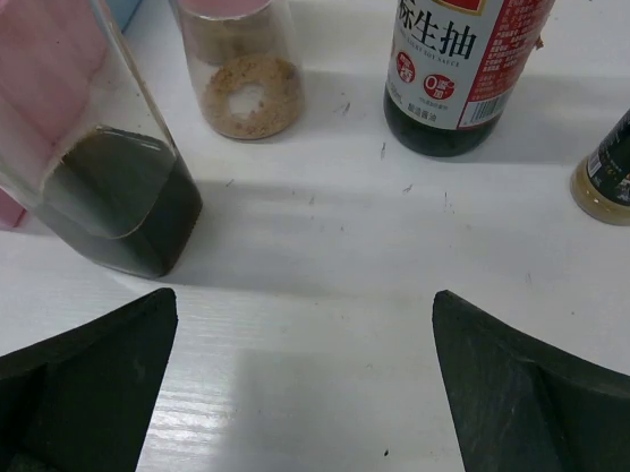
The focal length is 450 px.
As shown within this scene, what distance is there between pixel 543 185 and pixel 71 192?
0.728 feet

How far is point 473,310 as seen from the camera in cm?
11.9

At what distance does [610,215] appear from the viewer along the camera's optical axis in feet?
0.712

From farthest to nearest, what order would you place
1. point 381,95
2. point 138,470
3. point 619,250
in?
point 381,95, point 619,250, point 138,470

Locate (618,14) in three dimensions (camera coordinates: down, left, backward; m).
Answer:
(-0.148, -0.202, -0.294)

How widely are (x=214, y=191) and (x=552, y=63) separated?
221 millimetres

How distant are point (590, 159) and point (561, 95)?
0.065 metres

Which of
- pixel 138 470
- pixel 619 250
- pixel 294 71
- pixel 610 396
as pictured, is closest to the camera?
pixel 610 396

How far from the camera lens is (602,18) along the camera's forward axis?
0.960ft

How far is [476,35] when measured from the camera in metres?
0.174

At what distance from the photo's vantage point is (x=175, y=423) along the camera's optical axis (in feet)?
0.610

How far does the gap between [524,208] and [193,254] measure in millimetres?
170

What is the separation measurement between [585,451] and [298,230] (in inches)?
6.89

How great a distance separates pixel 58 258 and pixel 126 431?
14.4 cm

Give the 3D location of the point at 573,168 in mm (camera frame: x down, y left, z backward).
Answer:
(-37, -140, -238)

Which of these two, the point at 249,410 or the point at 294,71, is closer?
the point at 249,410

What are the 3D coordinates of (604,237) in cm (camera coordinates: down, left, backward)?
(0.1, -14.4, -21.8)

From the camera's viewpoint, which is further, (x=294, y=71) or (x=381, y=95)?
(x=381, y=95)

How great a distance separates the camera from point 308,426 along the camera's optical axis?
18.3 centimetres

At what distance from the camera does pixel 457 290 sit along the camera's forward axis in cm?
20.9

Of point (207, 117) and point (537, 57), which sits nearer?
point (207, 117)

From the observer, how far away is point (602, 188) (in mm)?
210

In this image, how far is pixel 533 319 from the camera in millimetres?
200
